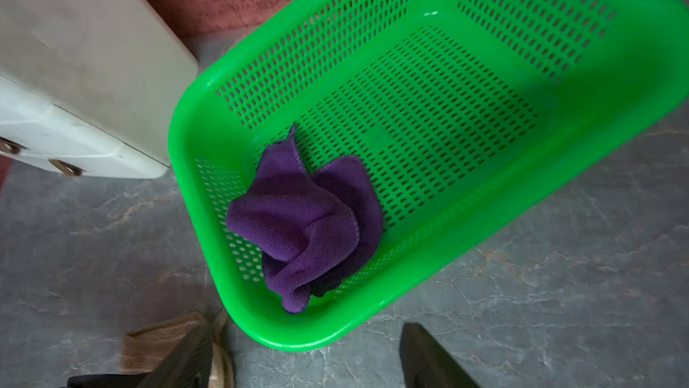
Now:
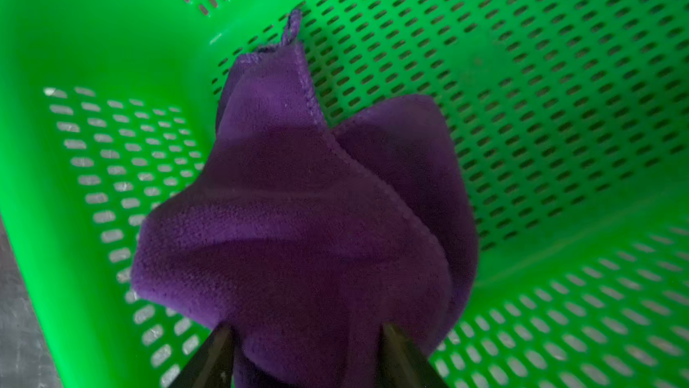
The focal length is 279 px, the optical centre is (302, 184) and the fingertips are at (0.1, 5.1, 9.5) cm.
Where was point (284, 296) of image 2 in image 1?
[282, 230]
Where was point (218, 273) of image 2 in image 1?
[258, 220]
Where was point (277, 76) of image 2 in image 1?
[283, 152]
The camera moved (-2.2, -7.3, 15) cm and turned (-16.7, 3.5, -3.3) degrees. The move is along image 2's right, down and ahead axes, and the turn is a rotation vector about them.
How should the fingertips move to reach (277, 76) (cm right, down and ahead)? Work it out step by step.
Match in image 1: (283, 152)
Lens distortion: small, but non-square pixels can throw off triangulation
Estimated depth ≈ 13.3 cm
Right of the camera ≈ -1.2 cm
Down from the camera ≈ -4.8 cm
Offset = (right, down, depth) − fingertips = (-1.2, -4.8, 13.3) − (0.1, 5.1, 9.5) = (-1.3, -9.9, 3.8) cm
Is that point where the fingertips would close? no
